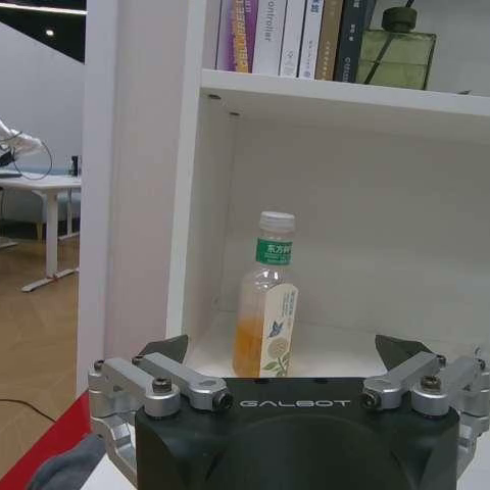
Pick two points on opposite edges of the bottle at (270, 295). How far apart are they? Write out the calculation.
Real span ~ 6.7 cm
Opposite edges: (239, 292), (296, 298)
Apparent span = sqrt((296 - 239)**2 + (298 - 292)**2) = 57 px
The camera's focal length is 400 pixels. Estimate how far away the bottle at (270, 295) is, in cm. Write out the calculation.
Distance = focal length * real span / apparent span = 400 * 6.7 / 57 = 47.0 cm
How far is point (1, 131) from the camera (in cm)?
246.2
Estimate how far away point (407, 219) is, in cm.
64.5
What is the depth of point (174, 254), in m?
0.448
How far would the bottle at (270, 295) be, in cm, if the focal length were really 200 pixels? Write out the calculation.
Distance = focal length * real span / apparent span = 200 * 6.7 / 57 = 23.5 cm
